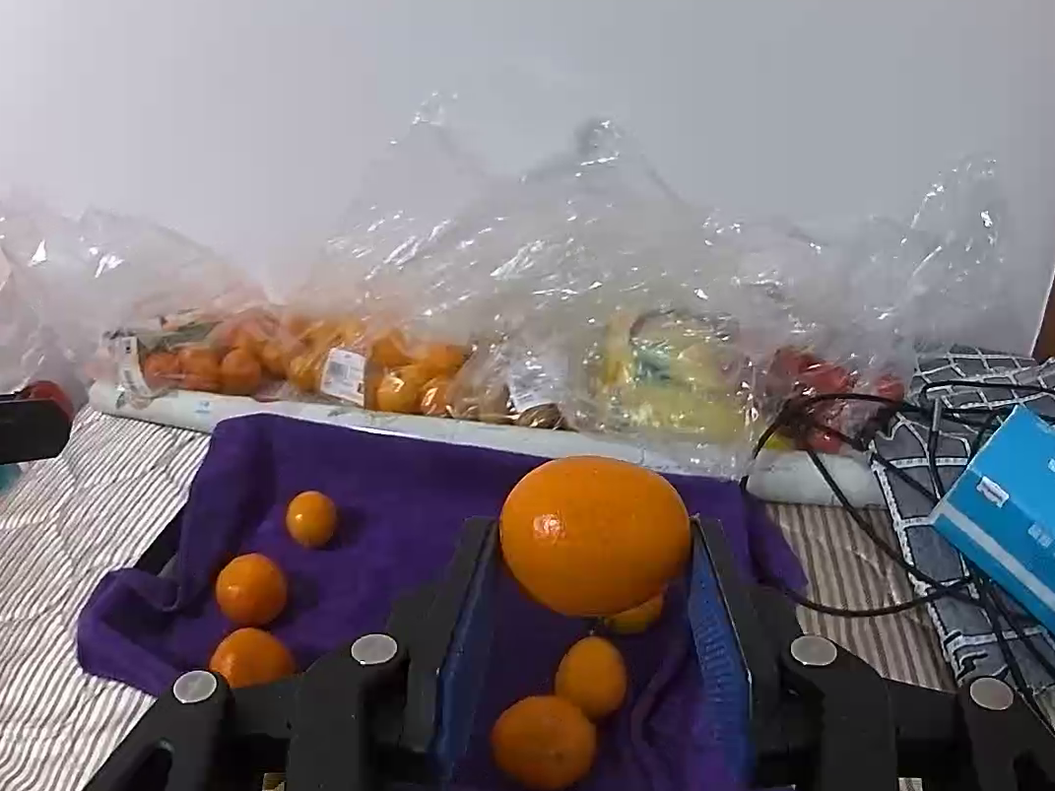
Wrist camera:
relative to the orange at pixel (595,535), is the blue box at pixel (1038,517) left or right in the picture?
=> right
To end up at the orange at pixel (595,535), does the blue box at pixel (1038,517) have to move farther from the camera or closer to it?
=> closer
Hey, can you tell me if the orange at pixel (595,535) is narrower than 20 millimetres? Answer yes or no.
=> No.
